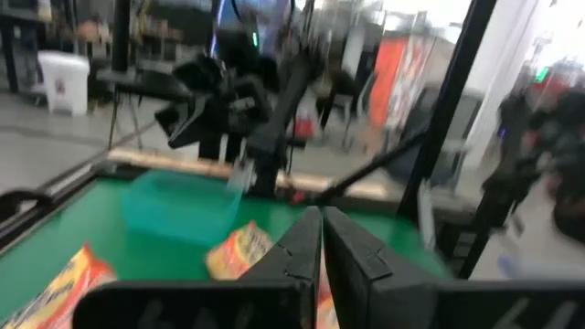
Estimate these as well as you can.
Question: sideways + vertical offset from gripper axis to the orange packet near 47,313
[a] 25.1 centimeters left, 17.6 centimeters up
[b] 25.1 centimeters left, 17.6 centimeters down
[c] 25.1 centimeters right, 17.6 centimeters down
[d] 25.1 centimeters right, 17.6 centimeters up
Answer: b

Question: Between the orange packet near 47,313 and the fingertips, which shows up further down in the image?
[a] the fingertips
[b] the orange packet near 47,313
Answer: b

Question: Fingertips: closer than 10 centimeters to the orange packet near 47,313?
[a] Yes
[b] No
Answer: b

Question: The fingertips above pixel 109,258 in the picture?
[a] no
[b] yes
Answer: b

